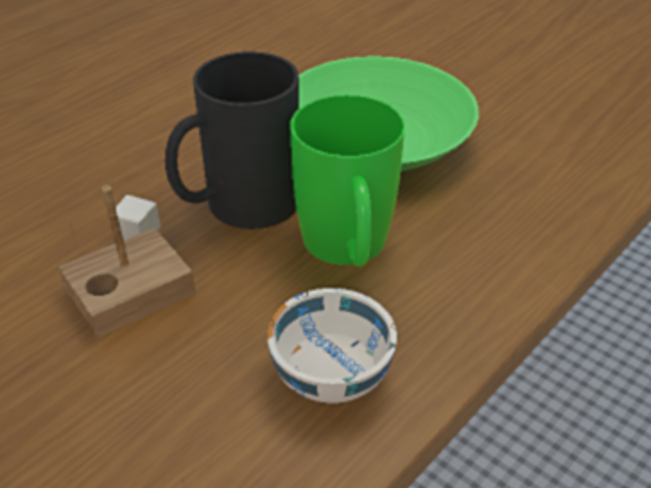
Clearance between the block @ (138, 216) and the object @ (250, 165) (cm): 2.1
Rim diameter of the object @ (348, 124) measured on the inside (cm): 7.8
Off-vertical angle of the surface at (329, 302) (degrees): 7
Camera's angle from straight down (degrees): 49
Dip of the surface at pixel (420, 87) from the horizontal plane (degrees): 45
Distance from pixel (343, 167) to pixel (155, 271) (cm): 15.7
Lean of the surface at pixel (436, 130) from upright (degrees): 60
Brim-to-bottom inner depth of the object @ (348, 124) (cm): 10.1
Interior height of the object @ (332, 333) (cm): 3.1
